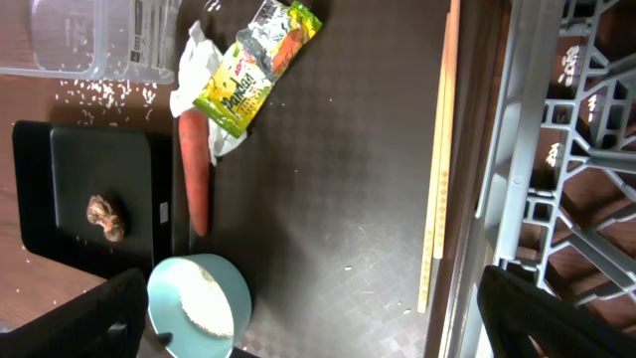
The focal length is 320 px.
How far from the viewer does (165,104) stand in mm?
374

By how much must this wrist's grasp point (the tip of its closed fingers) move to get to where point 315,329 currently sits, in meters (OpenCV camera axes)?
(0.001, 0.117, 0.227)

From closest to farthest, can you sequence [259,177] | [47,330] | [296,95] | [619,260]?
[47,330], [619,260], [296,95], [259,177]

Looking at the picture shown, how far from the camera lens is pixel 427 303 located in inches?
10.69

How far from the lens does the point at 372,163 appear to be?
0.278 meters

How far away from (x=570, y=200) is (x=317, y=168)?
194 mm

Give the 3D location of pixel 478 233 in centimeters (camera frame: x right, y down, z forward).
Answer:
(11.4, 3.9, 22.4)

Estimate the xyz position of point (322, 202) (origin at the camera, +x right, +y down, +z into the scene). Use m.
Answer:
(0.007, 0.023, 0.302)

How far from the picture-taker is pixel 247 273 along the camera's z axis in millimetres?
348

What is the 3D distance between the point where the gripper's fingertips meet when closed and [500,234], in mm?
112

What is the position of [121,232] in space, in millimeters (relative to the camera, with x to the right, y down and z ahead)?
(-247, 70, 410)

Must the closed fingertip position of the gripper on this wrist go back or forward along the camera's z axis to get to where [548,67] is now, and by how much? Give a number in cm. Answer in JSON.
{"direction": "forward", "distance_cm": 4.8}

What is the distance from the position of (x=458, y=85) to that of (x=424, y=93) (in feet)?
0.083

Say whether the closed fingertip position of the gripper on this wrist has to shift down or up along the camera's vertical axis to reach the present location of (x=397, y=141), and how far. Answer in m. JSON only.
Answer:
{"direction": "up", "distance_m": 0.064}

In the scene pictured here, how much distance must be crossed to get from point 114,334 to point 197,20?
33.6 centimetres

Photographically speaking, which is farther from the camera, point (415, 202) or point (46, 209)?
point (46, 209)

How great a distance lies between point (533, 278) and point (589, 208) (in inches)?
2.43

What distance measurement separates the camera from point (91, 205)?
40.6 cm

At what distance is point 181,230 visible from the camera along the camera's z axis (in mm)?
371

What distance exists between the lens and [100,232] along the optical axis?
44.6 centimetres

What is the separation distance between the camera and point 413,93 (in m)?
0.258

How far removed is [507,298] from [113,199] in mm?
467

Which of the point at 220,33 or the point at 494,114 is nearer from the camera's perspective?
the point at 494,114

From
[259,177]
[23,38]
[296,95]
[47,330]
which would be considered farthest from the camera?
[23,38]

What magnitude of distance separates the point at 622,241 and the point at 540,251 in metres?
0.050

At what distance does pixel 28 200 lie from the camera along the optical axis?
45.7 centimetres

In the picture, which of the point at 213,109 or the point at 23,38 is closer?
the point at 213,109
